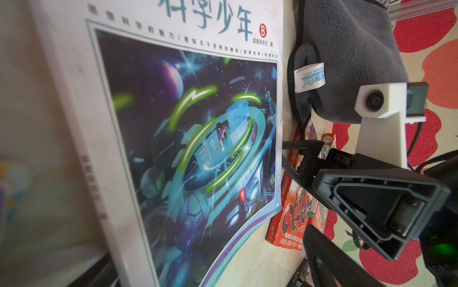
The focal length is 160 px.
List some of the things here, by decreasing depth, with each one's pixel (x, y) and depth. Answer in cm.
red book: [287, 228], 25.1 cm
gray cloth: [355, 42], 19.0 cm

